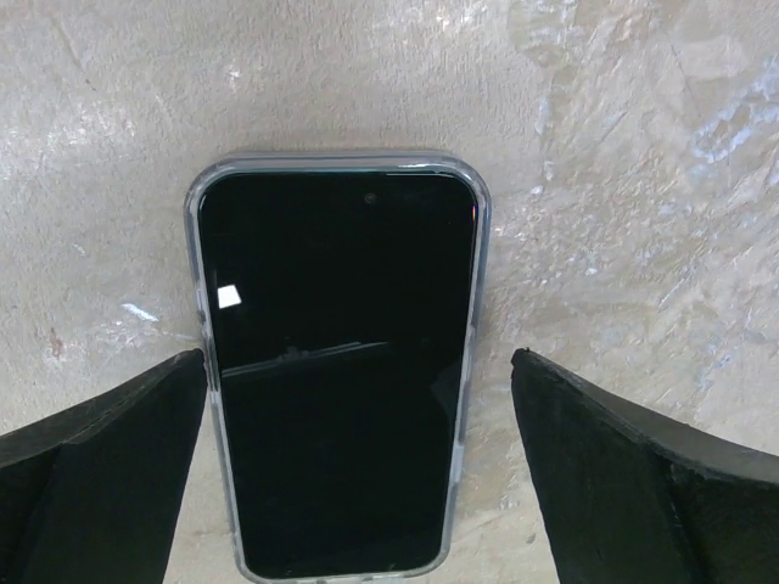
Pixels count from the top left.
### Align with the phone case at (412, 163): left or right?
Right.

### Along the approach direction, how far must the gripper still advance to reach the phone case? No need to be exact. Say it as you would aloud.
Thirty-four millimetres.

